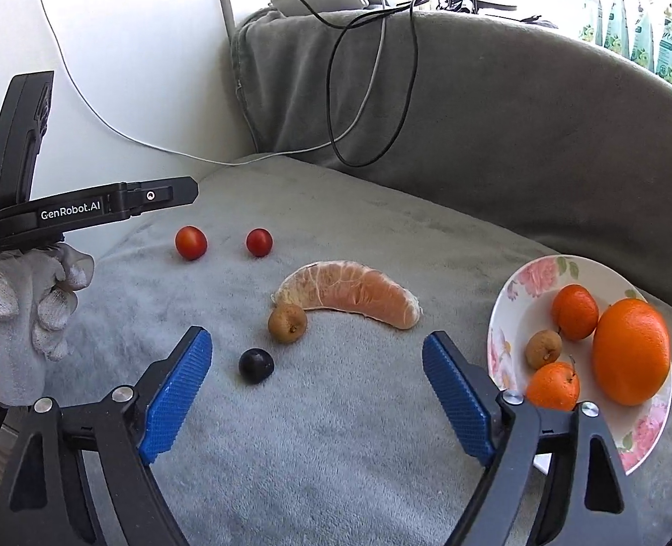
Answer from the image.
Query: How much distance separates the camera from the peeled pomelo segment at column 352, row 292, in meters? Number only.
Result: 0.227
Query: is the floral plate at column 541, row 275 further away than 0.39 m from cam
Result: no
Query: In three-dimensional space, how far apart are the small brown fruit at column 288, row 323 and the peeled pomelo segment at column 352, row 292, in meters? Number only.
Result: 0.053
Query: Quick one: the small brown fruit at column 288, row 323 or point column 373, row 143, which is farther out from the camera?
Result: point column 373, row 143
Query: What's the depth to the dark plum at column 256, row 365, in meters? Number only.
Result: 0.190
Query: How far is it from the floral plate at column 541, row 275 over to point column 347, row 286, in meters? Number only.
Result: 0.154
